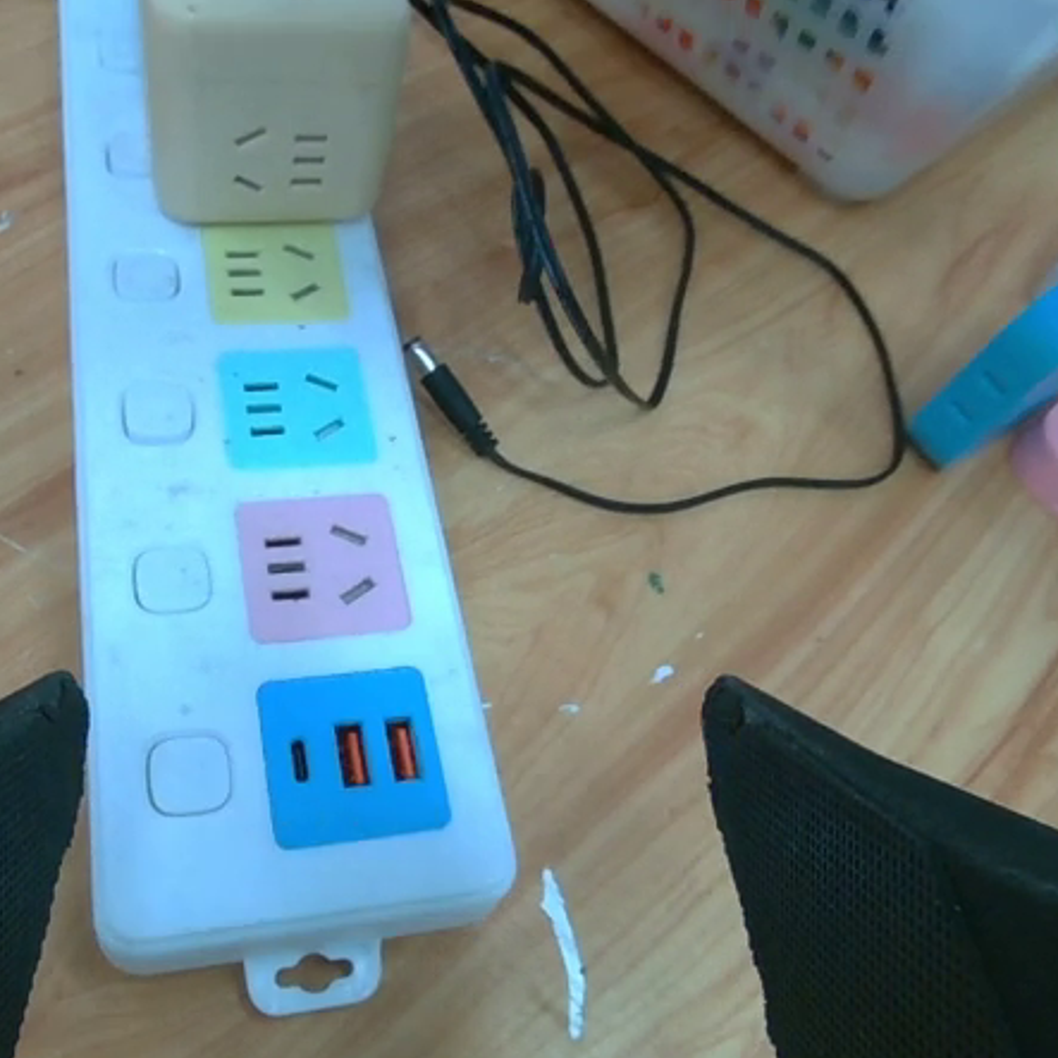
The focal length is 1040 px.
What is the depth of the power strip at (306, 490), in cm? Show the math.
Physical size ~ 7.7 cm
Opposite edges: (76, 502), (431, 485)
Apparent size = sqrt((431 - 76)**2 + (502 - 485)**2) = 355 px
Distance from the camera = focal length * physical size / apparent size = 1040 * 7.7 / 355 = 22.6 cm
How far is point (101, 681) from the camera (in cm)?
19.9
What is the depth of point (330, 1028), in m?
0.204
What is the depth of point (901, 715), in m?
0.258
